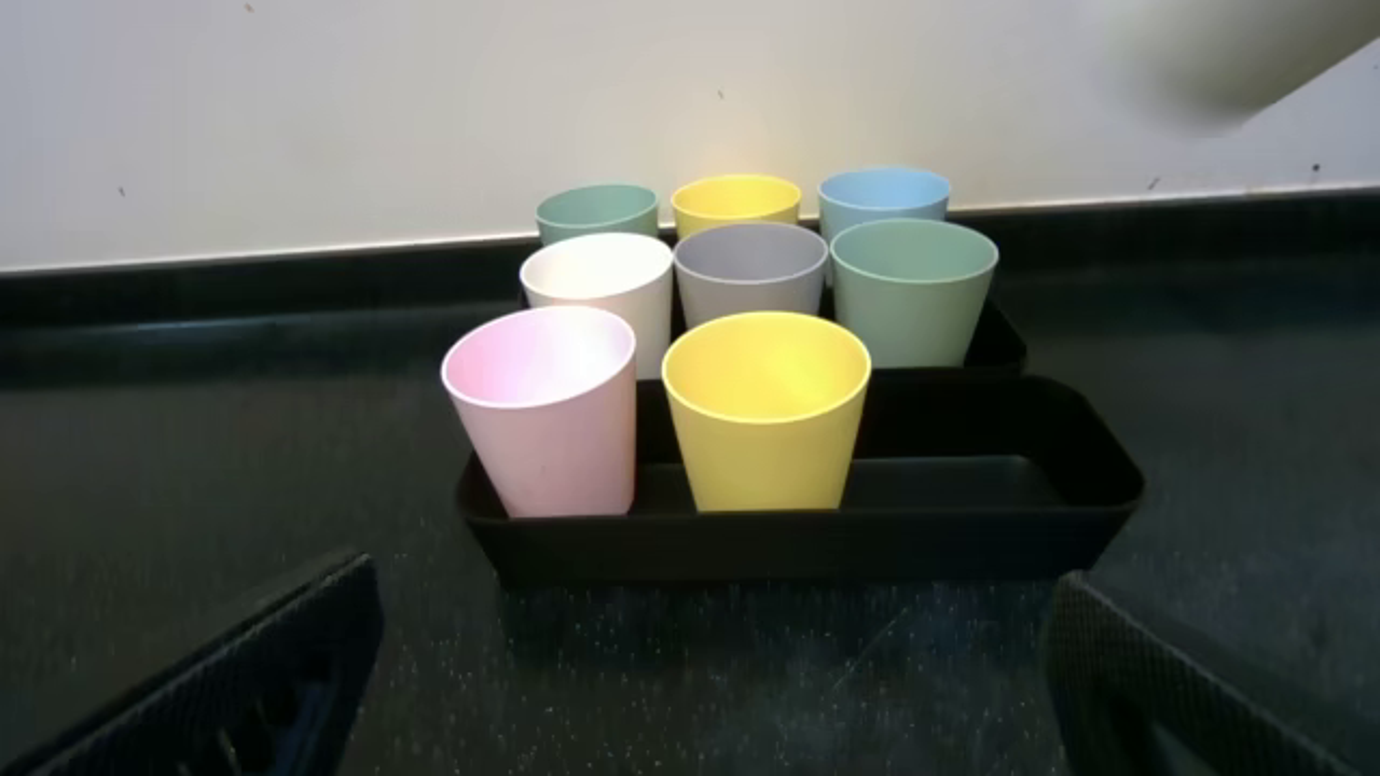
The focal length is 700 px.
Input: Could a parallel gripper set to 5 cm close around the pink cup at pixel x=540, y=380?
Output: Nope.
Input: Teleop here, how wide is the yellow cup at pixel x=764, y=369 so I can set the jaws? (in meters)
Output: 0.06
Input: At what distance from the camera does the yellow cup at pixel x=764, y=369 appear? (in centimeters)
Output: 29
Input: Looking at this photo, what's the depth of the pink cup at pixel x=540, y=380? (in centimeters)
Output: 30
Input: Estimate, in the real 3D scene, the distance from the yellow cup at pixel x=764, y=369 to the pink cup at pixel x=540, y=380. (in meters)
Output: 0.09
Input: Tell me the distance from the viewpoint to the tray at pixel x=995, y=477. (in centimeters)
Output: 31
